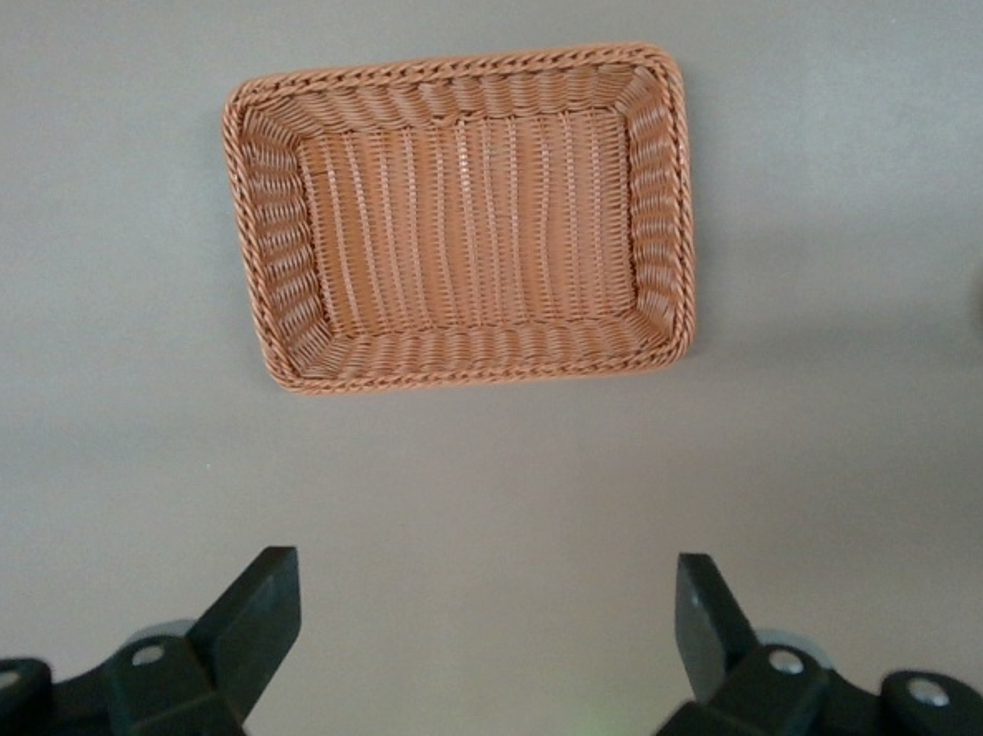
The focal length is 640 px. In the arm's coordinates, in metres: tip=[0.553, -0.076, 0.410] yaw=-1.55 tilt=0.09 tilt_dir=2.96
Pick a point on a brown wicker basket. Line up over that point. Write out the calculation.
Brown wicker basket: at (474, 217)
Going straight down, the gripper lands at: (524, 340)
Offset right in the image ≈ -0.041 m
Offset up in the image ≈ 0.103 m
Image right, in the arm's axes = (cos(yaw), sin(yaw)) = (cos(-1.55), sin(-1.55)) = (0.021, -1.000)
Image up, in the arm's axes = (-sin(yaw), cos(yaw)) = (1.000, 0.021)
Move = offset right * image right + offset up * image up = -0.041 * (0.021, -1.000) + 0.103 * (1.000, 0.021) = (0.102, 0.043) m
New position = tip + move = (0.553, -0.076) + (0.102, 0.043) = (0.655, -0.033) m
Length of the move = sqrt(0.102^2 + 0.043^2) = 0.111 m
Already lined up (within 0.02 m)? 0.111 >= 0.02, so no
